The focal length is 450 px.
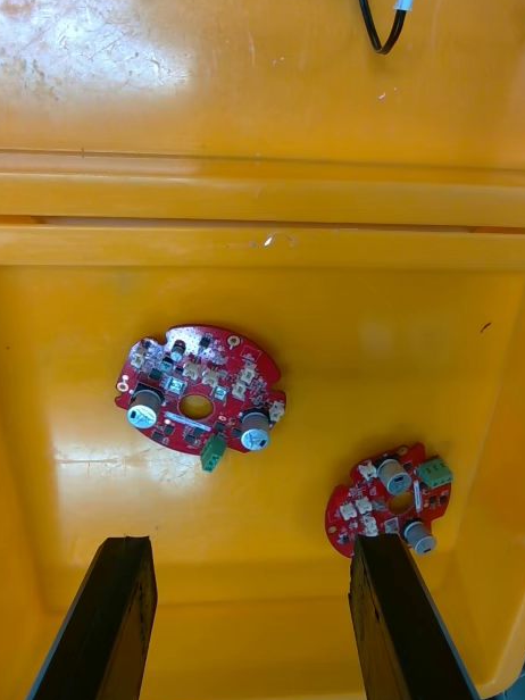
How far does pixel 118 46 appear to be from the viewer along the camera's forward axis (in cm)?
18.7

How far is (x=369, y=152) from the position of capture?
21.5cm

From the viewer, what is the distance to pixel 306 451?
284 millimetres

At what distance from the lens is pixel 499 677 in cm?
29.5

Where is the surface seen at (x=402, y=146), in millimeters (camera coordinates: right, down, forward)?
(68, -99, 215)

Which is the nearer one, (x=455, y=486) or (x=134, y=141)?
(x=134, y=141)

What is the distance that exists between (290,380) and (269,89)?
0.493ft

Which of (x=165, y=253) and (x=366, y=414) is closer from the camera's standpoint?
(x=165, y=253)

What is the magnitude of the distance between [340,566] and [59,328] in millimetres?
256

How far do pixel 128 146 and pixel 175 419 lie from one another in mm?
147

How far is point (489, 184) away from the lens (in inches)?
6.54

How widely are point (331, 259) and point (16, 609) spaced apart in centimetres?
30.0

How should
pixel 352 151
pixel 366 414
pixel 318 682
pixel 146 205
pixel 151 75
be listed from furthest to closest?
pixel 318 682 → pixel 366 414 → pixel 352 151 → pixel 151 75 → pixel 146 205

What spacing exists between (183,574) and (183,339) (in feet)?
0.625

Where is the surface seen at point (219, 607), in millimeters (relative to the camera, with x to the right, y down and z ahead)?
(-32, 192, 334)

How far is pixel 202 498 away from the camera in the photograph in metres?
0.293

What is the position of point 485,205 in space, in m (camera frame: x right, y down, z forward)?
(0.084, -0.054, 0.166)

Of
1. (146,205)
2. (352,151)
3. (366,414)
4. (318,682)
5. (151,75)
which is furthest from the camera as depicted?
(318,682)

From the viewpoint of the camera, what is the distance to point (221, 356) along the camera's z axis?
0.235 metres

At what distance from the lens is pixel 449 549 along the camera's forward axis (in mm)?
335

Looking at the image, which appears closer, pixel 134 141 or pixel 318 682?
pixel 134 141

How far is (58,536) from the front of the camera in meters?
0.299

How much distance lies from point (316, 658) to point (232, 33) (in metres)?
0.374
